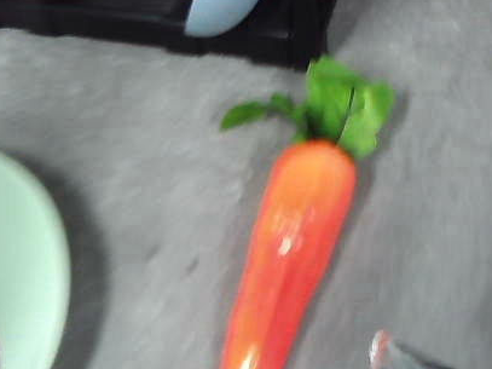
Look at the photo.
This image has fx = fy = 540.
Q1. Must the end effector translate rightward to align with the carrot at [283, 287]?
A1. Yes.

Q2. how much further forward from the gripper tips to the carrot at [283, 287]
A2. Approx. 10.1 cm.

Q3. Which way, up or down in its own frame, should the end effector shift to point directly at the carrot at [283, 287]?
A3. Down.

